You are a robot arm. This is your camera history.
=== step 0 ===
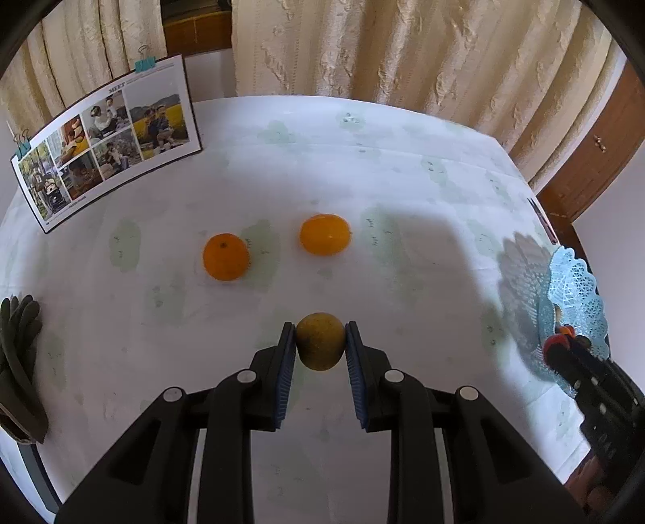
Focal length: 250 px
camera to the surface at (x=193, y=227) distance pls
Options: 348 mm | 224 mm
224 mm
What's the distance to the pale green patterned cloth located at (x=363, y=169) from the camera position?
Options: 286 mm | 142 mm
286 mm
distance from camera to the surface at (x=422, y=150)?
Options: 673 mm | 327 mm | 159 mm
327 mm
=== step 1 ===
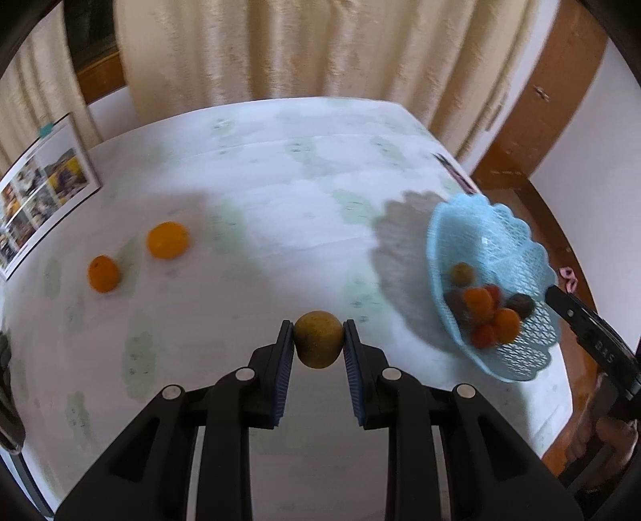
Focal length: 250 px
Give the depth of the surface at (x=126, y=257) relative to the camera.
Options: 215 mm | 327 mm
215 mm
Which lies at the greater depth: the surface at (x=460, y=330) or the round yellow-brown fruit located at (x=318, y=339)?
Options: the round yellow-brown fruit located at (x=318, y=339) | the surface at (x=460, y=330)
the surface at (x=460, y=330)
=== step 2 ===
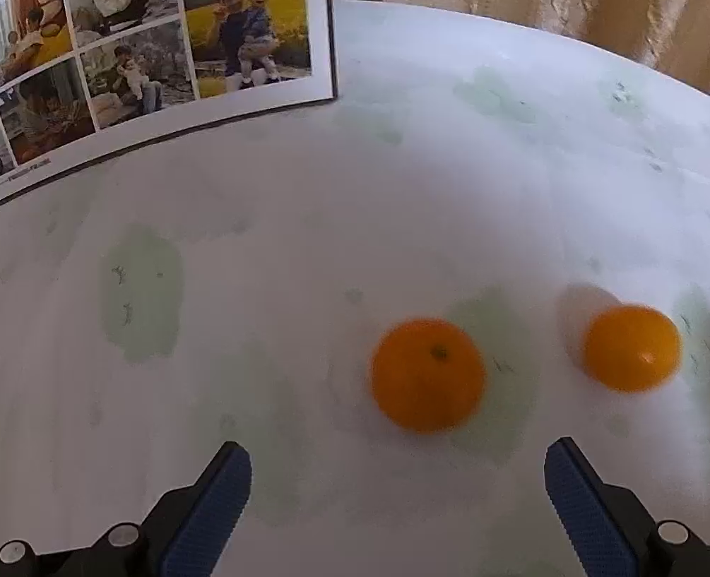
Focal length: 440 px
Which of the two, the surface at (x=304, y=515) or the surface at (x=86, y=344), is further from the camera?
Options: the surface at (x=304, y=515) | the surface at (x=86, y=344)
the surface at (x=86, y=344)
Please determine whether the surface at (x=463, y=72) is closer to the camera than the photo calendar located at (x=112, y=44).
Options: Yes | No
No
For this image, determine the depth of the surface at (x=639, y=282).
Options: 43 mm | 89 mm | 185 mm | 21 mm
185 mm
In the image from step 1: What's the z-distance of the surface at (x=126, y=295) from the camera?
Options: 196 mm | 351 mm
196 mm
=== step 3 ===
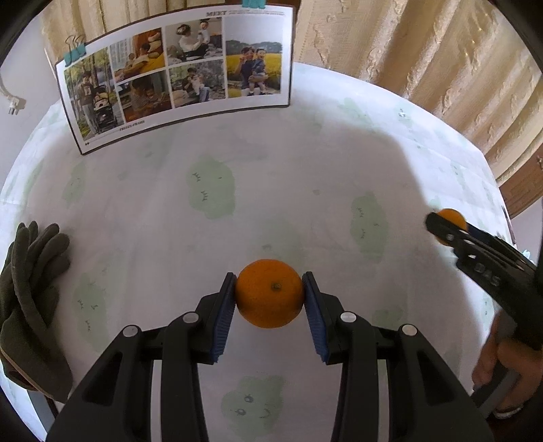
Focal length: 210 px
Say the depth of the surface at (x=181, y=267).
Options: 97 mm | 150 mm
150 mm
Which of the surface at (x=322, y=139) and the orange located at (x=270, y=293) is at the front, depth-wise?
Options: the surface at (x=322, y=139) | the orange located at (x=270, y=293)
the orange located at (x=270, y=293)
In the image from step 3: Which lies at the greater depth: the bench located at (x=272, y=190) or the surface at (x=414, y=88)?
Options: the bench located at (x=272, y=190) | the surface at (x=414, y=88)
the surface at (x=414, y=88)
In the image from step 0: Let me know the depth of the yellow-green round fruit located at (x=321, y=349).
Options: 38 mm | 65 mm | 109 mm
109 mm
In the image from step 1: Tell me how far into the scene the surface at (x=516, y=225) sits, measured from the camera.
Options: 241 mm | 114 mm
241 mm
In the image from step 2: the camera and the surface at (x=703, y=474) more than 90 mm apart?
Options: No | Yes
Yes
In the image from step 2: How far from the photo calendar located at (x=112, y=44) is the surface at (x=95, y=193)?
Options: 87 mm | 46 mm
87 mm
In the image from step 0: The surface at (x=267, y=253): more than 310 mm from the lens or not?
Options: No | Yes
No
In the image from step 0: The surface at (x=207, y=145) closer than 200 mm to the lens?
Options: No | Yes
No
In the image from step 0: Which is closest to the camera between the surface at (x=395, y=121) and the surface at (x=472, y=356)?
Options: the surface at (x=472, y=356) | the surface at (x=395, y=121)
the surface at (x=472, y=356)
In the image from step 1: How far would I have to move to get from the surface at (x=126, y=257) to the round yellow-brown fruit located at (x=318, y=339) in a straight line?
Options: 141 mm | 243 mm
243 mm
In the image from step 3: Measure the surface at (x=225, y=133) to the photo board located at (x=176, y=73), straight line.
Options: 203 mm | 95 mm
95 mm
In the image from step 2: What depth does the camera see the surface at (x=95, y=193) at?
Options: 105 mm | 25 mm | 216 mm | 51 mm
216 mm
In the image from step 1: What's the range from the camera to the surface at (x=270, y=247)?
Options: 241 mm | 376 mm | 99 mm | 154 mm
241 mm
